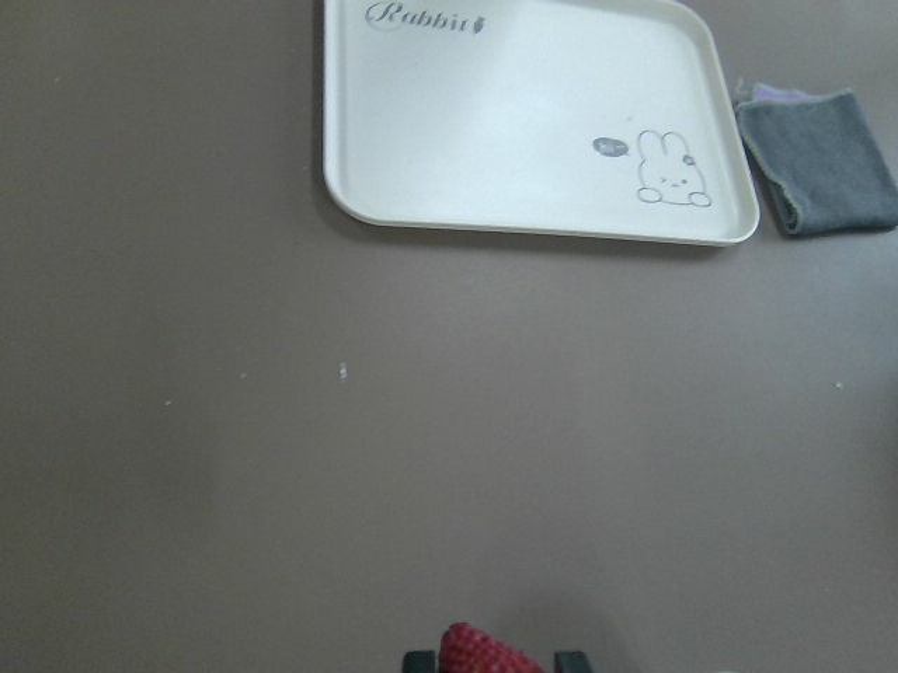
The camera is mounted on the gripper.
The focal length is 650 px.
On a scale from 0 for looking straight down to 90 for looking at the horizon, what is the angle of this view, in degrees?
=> 27 degrees
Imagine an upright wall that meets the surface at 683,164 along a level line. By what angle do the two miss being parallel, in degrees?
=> 90 degrees
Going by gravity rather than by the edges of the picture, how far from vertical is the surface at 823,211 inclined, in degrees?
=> 88 degrees
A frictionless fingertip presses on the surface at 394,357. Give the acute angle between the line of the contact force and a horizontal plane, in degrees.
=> 90 degrees
